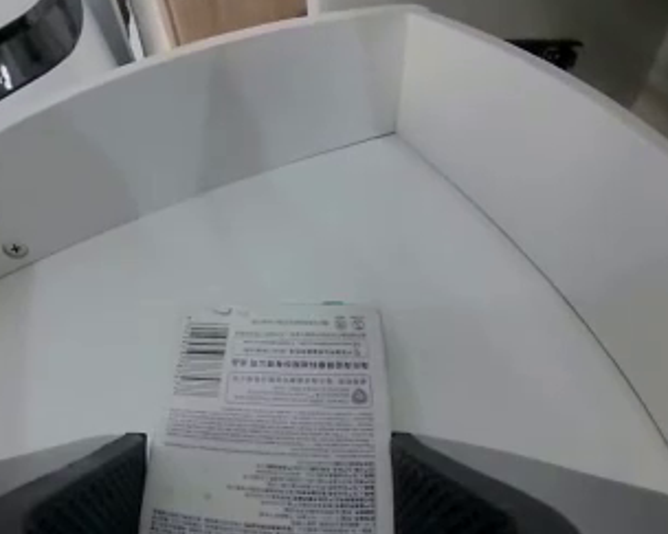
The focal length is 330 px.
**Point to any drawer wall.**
(170, 126)

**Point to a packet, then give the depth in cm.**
(269, 477), 7.4 cm

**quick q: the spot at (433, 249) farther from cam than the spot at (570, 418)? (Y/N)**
Y

